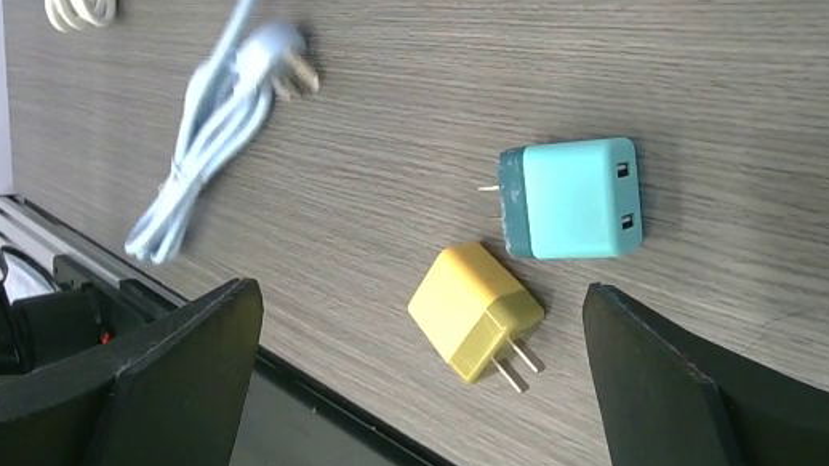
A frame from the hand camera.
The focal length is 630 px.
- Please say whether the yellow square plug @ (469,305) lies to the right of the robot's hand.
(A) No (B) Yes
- B
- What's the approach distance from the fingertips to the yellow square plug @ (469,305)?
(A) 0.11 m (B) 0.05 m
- B
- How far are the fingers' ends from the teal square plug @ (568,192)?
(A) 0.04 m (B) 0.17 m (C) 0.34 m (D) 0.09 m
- D
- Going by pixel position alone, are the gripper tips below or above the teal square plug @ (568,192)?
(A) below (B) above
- A
